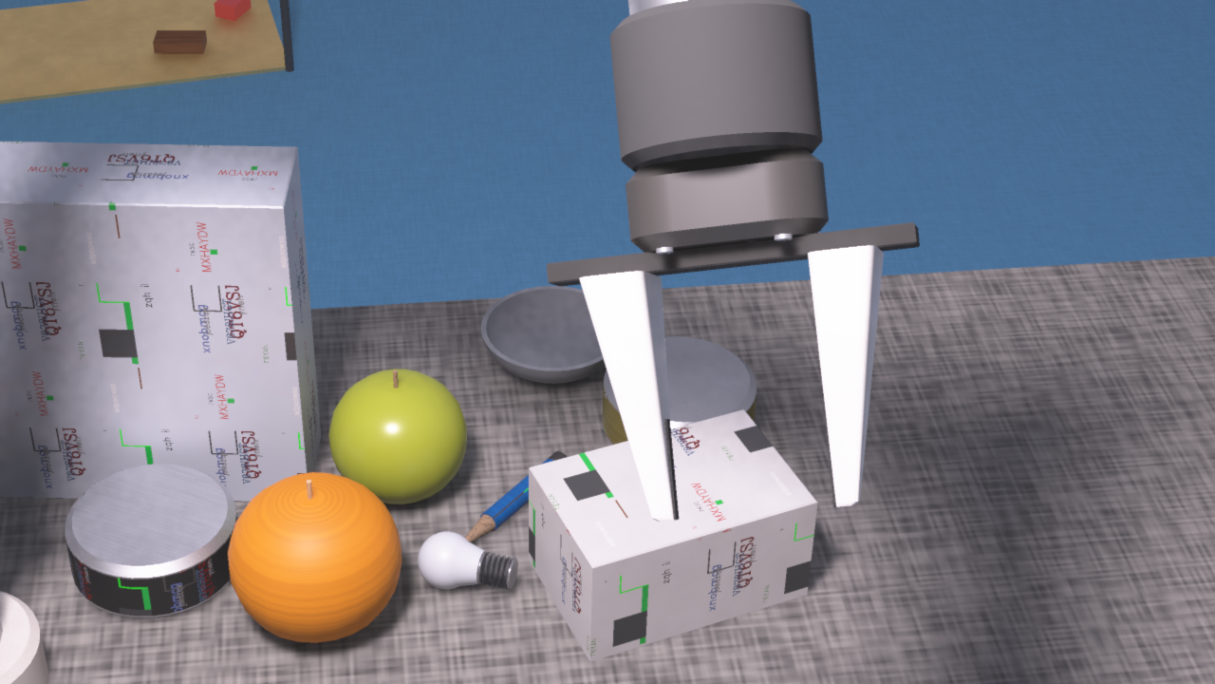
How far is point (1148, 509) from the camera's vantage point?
107.4 cm

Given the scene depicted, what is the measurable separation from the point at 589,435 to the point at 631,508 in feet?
0.489

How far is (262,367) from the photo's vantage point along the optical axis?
1007mm

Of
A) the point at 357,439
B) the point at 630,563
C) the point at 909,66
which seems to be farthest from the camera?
the point at 909,66

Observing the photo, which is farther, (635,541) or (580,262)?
(635,541)

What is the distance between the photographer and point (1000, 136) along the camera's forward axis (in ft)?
8.847

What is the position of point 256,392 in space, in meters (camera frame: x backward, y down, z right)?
(-1.017, 0.026, -0.179)

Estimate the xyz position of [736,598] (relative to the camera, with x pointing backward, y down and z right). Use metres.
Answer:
(-0.992, 0.128, 0.064)

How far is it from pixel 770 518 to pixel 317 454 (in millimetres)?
270

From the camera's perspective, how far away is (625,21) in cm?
56.3

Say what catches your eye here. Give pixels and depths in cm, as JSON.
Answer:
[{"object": "bulb", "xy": [463, 563], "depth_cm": 99.5}, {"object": "bowl", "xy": [543, 334], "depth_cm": 118.0}]

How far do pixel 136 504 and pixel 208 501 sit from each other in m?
0.036

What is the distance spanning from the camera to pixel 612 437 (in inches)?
43.21

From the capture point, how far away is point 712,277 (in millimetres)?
2412

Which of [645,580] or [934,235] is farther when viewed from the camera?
[934,235]

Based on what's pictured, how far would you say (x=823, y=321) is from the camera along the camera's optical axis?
21.79 inches

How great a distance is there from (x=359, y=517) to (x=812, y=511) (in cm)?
22.1

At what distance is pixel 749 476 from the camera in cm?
98.9
